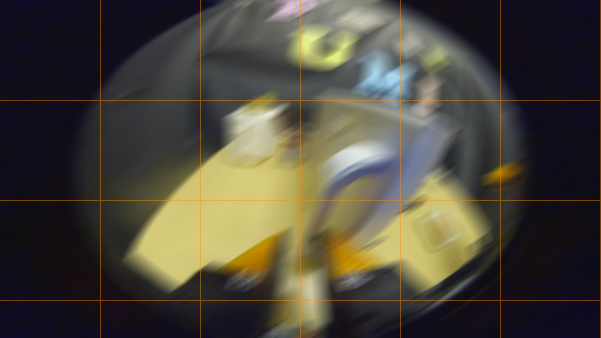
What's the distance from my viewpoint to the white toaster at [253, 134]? about 41.1 cm
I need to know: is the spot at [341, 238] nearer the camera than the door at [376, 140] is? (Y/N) N
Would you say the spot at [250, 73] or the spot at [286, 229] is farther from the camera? the spot at [250, 73]
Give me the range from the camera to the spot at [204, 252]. about 19.1 cm
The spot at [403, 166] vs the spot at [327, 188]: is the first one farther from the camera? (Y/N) N
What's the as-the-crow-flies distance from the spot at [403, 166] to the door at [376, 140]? about 3.8 cm
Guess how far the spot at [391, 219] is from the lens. about 9.7 cm
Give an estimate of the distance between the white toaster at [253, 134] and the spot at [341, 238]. about 38.7 cm
